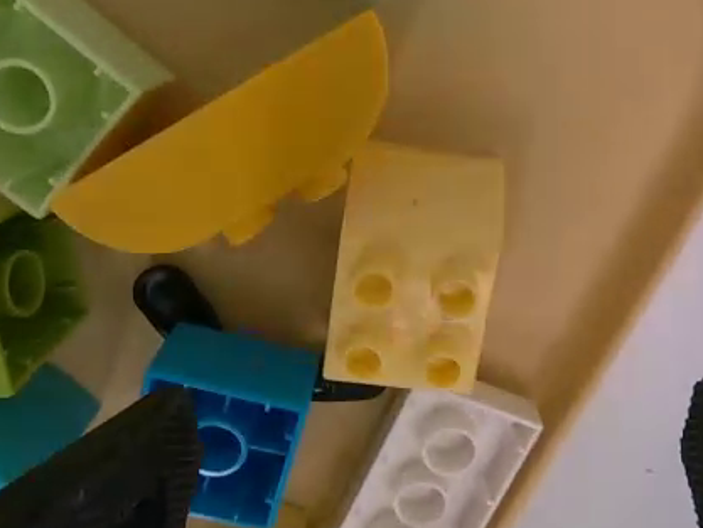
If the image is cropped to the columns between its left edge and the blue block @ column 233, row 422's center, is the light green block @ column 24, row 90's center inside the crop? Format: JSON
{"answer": "yes"}
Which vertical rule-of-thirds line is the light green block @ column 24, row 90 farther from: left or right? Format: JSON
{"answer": "right"}
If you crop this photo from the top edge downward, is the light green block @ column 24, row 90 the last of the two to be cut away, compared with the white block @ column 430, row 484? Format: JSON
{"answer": "no"}
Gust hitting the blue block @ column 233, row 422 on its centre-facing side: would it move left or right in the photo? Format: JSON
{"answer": "left"}
